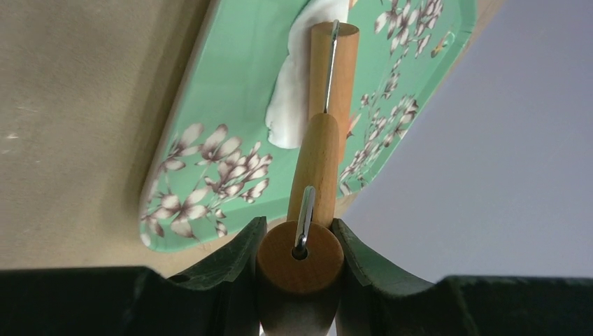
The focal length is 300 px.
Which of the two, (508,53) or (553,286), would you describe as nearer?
(553,286)

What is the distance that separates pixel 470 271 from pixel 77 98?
618mm

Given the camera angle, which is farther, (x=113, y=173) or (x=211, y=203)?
(x=211, y=203)

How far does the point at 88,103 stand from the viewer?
0.412 feet

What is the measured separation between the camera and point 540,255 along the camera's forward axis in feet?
1.679

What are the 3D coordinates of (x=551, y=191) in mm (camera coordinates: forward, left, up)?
(524, -435, -33)

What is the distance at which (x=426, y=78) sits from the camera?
46.7cm

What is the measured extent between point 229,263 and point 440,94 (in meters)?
0.648

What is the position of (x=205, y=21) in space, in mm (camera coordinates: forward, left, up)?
(140, 45, 70)

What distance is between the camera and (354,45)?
0.645 ft

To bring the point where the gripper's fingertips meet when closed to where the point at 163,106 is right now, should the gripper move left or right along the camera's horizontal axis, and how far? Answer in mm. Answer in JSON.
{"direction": "left", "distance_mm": 68}

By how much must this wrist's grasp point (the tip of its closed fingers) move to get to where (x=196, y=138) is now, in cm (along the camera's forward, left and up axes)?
(3.3, 6.1, 4.6)

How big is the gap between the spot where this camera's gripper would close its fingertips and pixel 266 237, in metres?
0.047

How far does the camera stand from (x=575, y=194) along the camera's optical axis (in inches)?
20.09

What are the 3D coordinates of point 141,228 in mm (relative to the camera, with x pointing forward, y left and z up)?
(178, 95, -33)

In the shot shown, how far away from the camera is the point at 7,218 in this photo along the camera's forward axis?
129 millimetres

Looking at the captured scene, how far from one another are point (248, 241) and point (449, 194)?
1.862ft

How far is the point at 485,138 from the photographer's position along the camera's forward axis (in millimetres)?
579

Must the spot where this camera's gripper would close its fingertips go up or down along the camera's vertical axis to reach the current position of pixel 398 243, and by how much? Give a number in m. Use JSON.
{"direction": "down", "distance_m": 0.115}

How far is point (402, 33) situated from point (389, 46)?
22 millimetres

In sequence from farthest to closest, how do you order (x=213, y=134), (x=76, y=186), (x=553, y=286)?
(x=213, y=134) > (x=76, y=186) > (x=553, y=286)

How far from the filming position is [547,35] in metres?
0.572

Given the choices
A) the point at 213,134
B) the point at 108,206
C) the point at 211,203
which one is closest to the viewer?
the point at 108,206

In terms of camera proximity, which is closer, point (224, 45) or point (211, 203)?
point (224, 45)

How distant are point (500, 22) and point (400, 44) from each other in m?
0.447

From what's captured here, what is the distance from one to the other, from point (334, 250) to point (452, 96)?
2.040ft

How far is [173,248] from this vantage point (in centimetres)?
21.6
